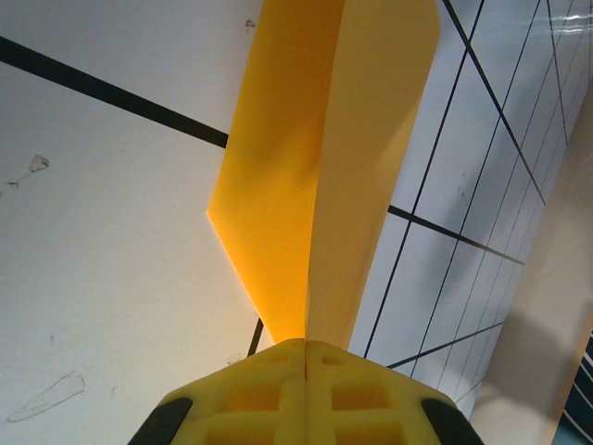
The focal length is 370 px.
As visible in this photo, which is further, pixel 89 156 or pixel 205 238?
pixel 205 238

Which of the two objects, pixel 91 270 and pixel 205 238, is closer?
pixel 91 270

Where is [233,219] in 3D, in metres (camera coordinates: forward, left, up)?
(0.110, 0.018, 0.002)

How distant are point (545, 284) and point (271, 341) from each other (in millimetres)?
634

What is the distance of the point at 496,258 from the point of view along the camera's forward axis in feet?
1.347

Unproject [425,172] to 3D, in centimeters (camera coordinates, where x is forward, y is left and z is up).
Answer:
(20.6, -7.4, 2.9)

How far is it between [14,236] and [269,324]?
87 mm

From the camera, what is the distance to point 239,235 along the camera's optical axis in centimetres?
11.4

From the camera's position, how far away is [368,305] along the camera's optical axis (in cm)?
19.9

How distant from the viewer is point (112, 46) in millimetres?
75

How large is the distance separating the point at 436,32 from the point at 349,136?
0.082 meters

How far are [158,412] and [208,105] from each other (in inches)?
2.79

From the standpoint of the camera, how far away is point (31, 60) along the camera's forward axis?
6.6 centimetres

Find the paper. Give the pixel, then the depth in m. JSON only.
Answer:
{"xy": [323, 139], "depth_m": 0.122}

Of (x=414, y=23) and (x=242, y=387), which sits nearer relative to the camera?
(x=242, y=387)

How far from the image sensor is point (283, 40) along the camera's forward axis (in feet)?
0.337

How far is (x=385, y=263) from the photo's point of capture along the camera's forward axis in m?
0.200

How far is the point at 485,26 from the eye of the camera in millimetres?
211
